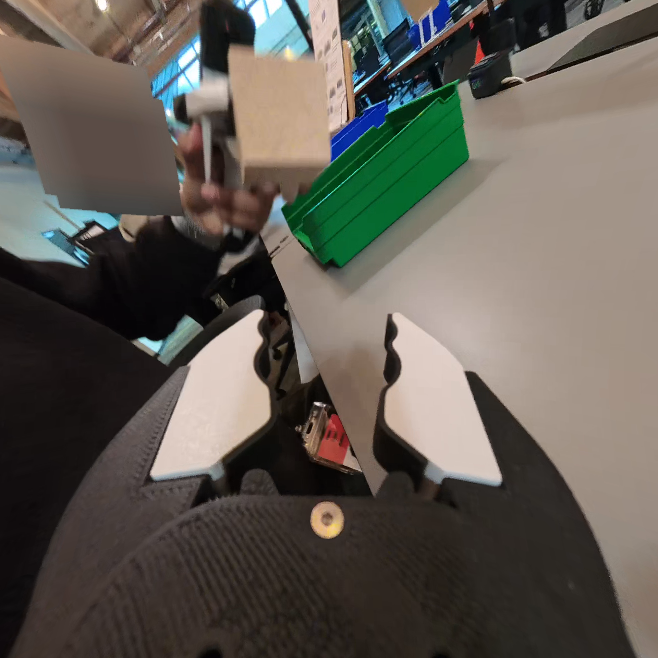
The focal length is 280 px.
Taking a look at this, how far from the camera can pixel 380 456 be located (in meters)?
0.077

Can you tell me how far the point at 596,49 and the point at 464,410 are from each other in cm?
68.0

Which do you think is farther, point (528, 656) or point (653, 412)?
point (653, 412)

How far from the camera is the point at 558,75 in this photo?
441mm

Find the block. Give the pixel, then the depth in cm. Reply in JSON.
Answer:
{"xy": [281, 113], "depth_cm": 14.9}

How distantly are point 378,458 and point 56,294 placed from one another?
429 millimetres

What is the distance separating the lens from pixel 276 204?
140.3 centimetres

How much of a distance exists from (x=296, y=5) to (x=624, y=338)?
2104mm

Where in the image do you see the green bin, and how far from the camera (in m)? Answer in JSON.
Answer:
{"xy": [384, 189], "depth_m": 0.408}

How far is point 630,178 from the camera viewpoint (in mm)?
231

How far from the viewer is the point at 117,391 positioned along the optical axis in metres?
0.252

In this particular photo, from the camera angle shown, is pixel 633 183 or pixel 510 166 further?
pixel 510 166

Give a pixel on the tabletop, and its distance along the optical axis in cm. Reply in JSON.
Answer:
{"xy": [498, 284], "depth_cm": 24.0}

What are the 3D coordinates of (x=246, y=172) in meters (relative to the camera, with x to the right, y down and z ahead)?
(-0.048, -0.091, 0.160)

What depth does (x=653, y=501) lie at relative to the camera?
0.116 m

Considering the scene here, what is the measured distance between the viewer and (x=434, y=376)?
0.090 meters

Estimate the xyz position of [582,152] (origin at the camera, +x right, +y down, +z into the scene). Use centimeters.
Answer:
(26.4, -18.4, 28.8)

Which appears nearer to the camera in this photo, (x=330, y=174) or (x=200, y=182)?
(x=200, y=182)

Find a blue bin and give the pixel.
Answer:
[356,128]

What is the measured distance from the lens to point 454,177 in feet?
1.390

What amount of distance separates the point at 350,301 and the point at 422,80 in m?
6.064
